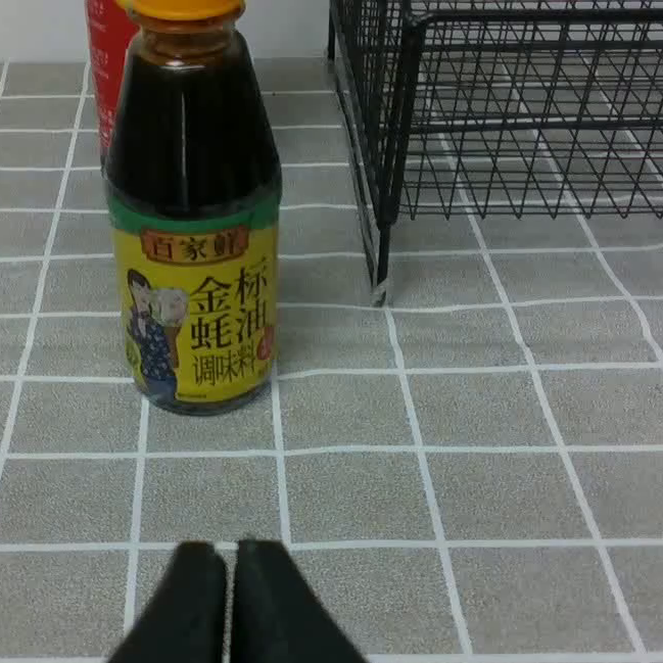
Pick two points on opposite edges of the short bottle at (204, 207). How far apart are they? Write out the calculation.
True size ≈ 5.4 cm
Endpoints: (108, 207), (279, 207)
Apparent size = 279 - 108 = 171 px
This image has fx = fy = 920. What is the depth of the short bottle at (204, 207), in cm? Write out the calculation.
Distance = focal length · true size / apparent size = 920 · 5.4 / 171 = 29.1 cm
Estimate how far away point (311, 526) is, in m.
0.298
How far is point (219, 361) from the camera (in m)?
0.318
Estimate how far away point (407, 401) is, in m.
0.341
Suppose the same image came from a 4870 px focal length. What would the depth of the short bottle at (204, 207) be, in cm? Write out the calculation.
Distance = focal length · true size / apparent size = 4870 · 5.4 / 171 = 153.8 cm
